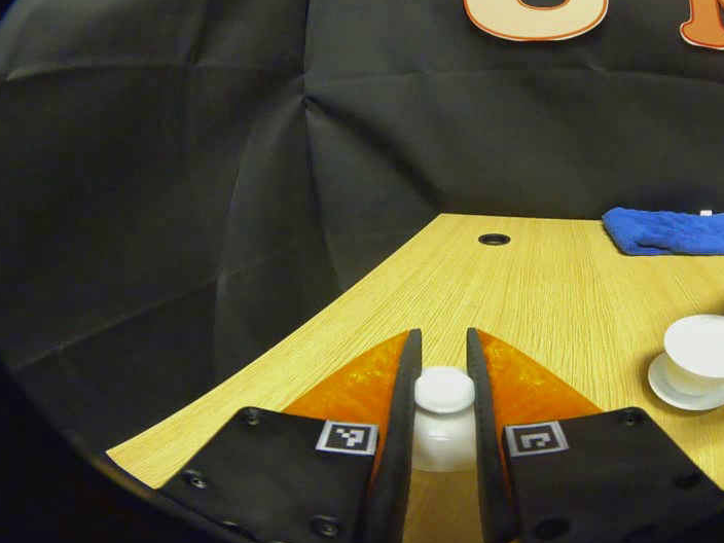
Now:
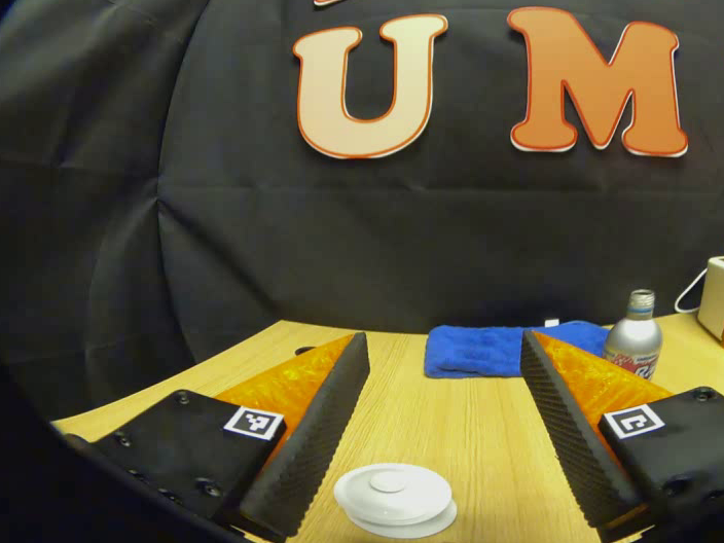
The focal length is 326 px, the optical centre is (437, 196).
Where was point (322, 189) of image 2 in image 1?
[498, 71]
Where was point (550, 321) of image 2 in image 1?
[704, 211]
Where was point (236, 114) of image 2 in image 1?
[392, 8]
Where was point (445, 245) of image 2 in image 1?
[629, 128]
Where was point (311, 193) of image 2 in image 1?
[493, 77]
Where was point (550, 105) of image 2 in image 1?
[708, 11]
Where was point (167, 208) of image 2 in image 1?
[316, 103]
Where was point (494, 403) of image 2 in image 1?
[697, 277]
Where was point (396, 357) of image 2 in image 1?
[581, 239]
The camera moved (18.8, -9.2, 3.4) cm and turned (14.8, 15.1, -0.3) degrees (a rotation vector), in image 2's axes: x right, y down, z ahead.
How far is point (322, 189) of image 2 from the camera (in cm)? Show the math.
Same point in image 1: (498, 71)
Lens distortion: too large to triangulate
Depth ≈ 58.6 cm
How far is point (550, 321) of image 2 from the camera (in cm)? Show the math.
Same point in image 1: (704, 211)
Lens distortion: too large to triangulate
Depth ≈ 56.0 cm
